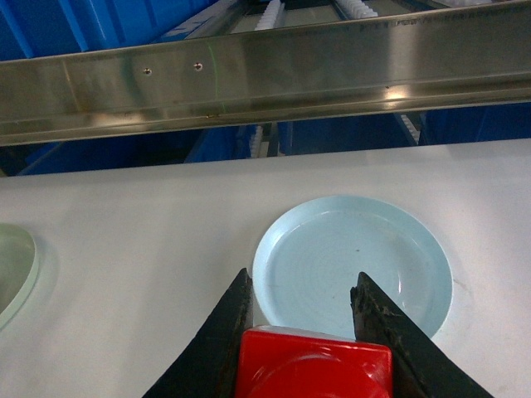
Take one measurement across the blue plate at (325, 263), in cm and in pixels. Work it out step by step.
Real span ~ 18.6 cm
Edges: (255, 253), (452, 281)
Apparent span = sqrt((452 - 255)**2 + (281 - 253)**2) = 199 px
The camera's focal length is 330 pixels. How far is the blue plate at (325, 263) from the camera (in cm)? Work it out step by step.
Depth = focal length * real span / apparent span = 330 * 18.6 / 199 = 30.8 cm
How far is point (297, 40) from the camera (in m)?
0.33
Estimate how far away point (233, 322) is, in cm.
7.2
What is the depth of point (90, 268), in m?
0.38
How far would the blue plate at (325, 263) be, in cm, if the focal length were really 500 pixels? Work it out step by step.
Depth = focal length * real span / apparent span = 500 * 18.6 / 199 = 46.7 cm
